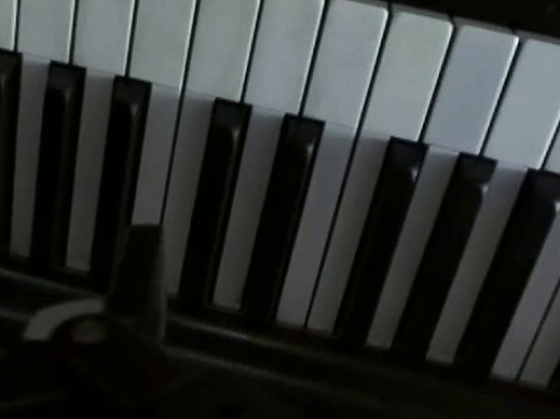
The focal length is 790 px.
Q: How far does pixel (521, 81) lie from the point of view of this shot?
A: 29.5cm
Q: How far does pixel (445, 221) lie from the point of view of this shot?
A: 32.1cm
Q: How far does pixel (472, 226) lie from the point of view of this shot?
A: 32.0cm
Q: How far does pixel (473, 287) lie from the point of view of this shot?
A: 33.6cm
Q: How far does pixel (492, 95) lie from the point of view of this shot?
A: 29.9cm
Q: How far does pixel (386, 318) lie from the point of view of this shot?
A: 34.7cm
